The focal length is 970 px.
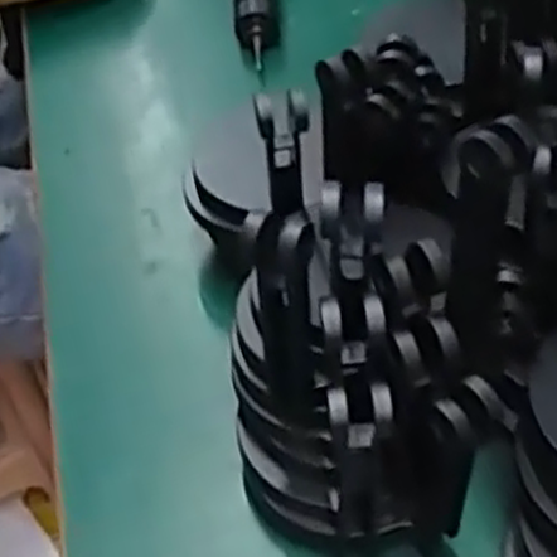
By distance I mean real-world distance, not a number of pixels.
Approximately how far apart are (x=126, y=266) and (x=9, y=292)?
0.317 meters

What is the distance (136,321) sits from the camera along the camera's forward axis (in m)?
0.562

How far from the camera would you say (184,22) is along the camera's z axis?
2.553ft

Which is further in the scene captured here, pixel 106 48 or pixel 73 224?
pixel 106 48

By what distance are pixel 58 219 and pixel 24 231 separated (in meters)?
0.243

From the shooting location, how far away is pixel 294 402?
0.436 m

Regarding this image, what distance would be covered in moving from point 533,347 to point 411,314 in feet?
0.269

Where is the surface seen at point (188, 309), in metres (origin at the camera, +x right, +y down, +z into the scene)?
(-0.051, 0.017, 0.565)

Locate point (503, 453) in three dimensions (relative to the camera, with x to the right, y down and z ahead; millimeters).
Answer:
(103, 80, 446)

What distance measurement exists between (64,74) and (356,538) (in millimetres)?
456

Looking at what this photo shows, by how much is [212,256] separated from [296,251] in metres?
0.223

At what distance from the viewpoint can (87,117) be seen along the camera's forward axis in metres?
0.693

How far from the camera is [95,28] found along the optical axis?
2.537 feet

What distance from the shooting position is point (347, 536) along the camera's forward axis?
436 mm

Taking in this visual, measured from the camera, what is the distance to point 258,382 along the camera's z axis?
441 millimetres

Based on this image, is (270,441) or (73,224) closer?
(270,441)

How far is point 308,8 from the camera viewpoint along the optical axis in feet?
2.696

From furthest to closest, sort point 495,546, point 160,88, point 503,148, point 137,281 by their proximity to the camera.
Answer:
point 160,88
point 137,281
point 495,546
point 503,148

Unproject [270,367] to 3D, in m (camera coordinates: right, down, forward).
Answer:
(-0.003, 0.039, 0.430)

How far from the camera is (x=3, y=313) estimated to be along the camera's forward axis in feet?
2.856

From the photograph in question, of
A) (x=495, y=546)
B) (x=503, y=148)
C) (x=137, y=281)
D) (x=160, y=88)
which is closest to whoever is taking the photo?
(x=503, y=148)

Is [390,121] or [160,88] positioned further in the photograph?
[160,88]

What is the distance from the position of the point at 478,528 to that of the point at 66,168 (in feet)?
1.197
